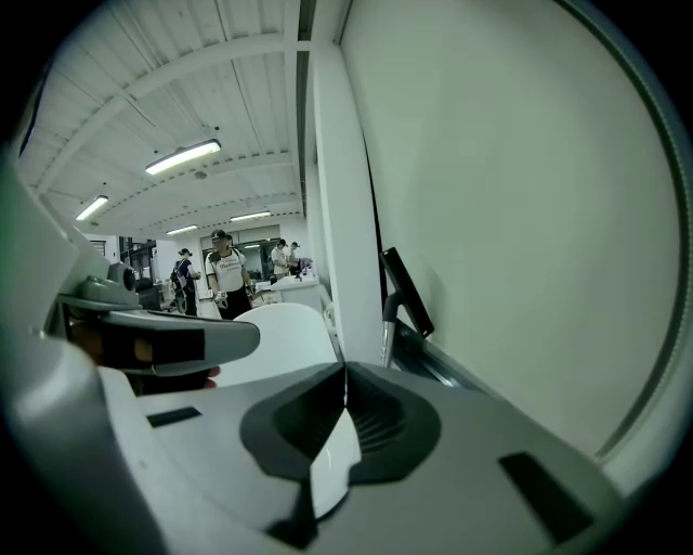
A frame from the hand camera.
<question>Is the wand seen at (387, 331) nearer than 80 centimeters to the camera or not? Answer in JSON.</question>
<answer>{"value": true}</answer>
<question>From where the camera stands, is the point at (430, 296) or the point at (354, 255) closer? Answer in JSON.</question>
<answer>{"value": "point at (430, 296)"}</answer>
<question>Find the distance between the point at (460, 191) and the camera. I need it in centimetres. Answer in JSON.</question>
<answer>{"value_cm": 26.6}</answer>
<question>How far away from the viewer does the point at (426, 335) sit? I need it in centimetres. Answer in JSON.</question>
<answer>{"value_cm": 41.5}</answer>
<question>Of the point at (354, 327) and the point at (437, 230), which one is farther from the camera? Answer in JSON.</question>
<answer>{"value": "point at (354, 327)"}</answer>
<question>how far away is the point at (266, 339) from the camera in this shot
I need it in centimetres. Answer in JSON.</question>
<answer>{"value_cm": 105.3}</answer>
<question>How far is it from the point at (354, 255) over to the point at (437, 230)? I need it in centimetres. Answer in JSON.</question>
<answer>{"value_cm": 39.2}</answer>
